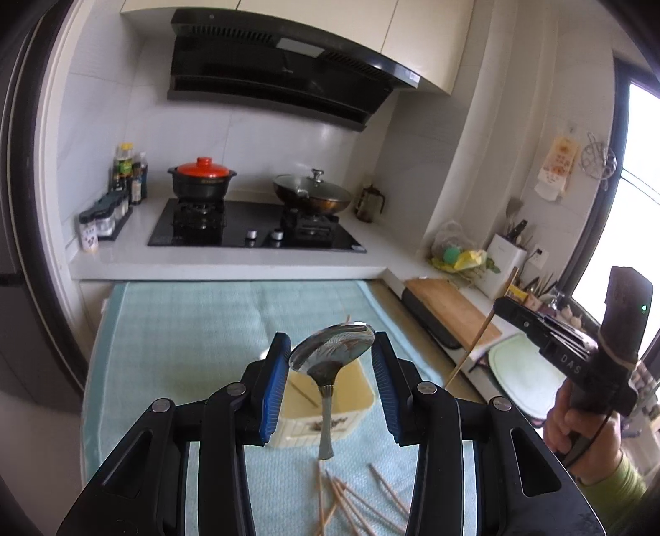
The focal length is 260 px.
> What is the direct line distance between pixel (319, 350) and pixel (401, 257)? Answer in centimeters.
95.3 cm.
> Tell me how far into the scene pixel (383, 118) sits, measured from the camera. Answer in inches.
46.1 in.
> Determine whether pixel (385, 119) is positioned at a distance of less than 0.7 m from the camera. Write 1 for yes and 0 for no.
0
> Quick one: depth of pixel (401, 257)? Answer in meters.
1.014 m.
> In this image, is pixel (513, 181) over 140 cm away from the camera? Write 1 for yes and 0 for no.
0
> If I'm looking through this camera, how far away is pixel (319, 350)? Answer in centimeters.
10.9 cm.
